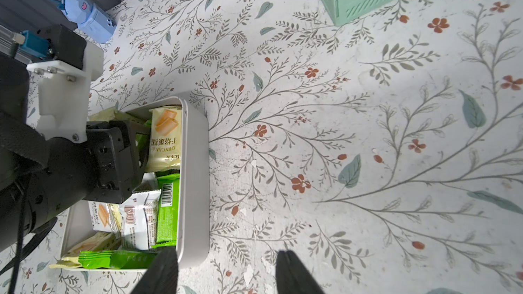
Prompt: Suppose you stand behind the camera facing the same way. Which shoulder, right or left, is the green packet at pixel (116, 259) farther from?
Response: right

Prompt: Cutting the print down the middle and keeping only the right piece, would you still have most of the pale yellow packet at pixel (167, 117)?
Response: no

